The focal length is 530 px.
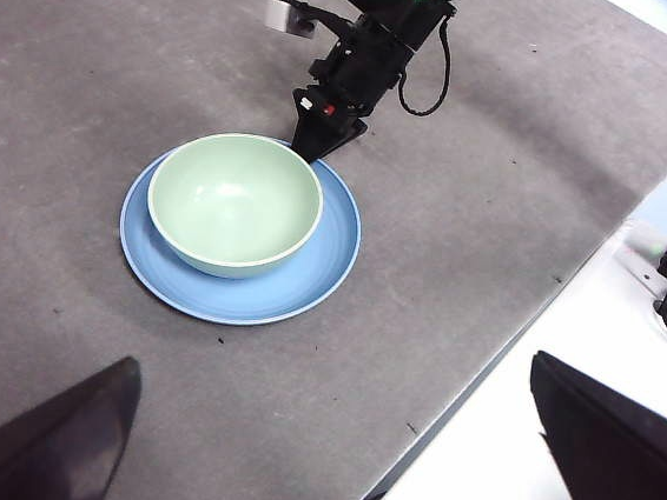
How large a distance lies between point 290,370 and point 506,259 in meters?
0.241

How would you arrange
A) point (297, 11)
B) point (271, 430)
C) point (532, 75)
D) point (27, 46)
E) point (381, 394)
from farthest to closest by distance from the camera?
point (532, 75)
point (27, 46)
point (297, 11)
point (381, 394)
point (271, 430)

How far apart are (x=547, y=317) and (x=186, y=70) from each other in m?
0.463

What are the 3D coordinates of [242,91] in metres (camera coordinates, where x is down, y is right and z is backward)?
(-0.179, -0.103, -0.601)

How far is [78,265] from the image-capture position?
433 millimetres

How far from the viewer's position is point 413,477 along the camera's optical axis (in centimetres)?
37.9

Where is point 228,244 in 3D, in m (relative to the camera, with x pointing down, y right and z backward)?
(-0.005, -0.093, -0.472)

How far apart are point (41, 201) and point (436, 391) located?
367 mm

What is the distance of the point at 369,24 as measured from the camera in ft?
1.448

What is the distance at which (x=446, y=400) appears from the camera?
0.417m

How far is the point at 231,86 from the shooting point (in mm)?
602

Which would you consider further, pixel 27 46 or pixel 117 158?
pixel 27 46

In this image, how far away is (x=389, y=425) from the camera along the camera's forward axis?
0.398 meters

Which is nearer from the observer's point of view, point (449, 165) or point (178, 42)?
point (449, 165)

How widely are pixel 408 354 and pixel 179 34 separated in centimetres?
47.1

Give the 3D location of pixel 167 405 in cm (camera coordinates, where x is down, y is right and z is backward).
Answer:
(10.9, -11.6, -37.9)

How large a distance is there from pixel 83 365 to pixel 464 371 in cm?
28.9

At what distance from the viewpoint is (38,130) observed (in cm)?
51.3

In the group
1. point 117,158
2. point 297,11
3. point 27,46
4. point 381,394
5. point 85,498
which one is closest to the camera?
point 85,498

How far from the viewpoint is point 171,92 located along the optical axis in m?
0.579

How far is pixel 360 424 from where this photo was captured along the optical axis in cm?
39.5

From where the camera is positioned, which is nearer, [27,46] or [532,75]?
[27,46]

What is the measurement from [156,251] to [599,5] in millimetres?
858
